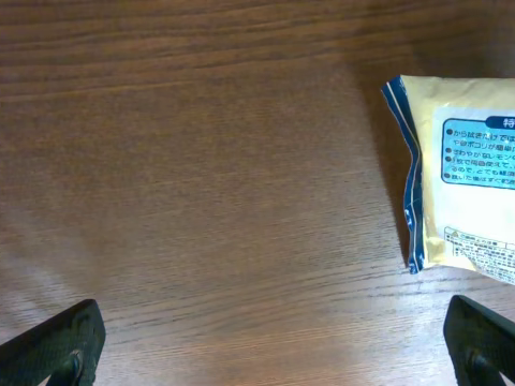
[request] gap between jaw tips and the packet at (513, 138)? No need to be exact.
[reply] About 13 centimetres
